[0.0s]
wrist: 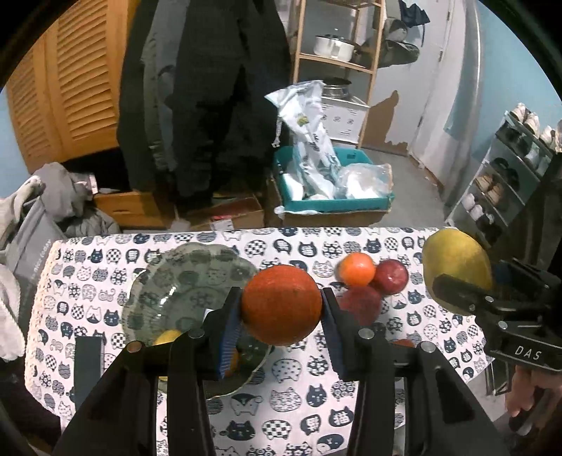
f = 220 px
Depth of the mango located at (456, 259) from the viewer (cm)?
11.8
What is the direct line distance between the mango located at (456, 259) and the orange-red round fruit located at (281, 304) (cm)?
13.2
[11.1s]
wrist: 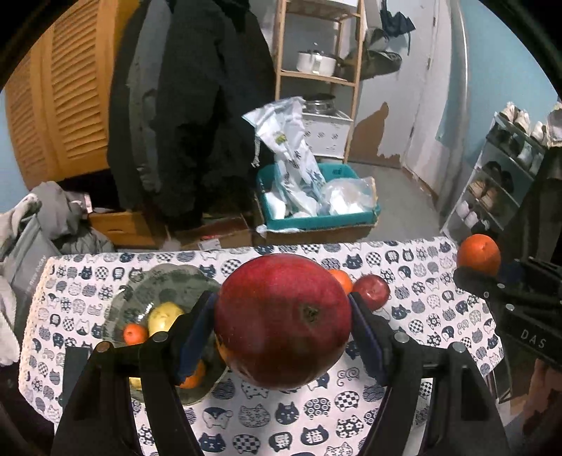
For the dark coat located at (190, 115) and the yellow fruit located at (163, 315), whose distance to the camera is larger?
dark coat
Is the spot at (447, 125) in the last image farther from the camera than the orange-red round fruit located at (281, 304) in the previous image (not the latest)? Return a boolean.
True
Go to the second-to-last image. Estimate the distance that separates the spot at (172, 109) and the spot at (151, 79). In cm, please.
10.7
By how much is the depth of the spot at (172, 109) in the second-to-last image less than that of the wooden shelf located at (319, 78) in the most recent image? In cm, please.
19.2
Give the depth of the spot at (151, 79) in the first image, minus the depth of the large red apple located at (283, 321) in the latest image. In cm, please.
26.4
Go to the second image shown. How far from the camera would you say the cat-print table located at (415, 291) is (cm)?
40.5
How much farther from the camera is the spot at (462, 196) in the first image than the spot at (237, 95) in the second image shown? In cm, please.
47.7
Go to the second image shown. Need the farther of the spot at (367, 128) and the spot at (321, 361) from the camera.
spot at (367, 128)
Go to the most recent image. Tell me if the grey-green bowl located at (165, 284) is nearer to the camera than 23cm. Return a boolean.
False
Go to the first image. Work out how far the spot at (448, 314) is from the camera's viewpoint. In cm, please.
35.0
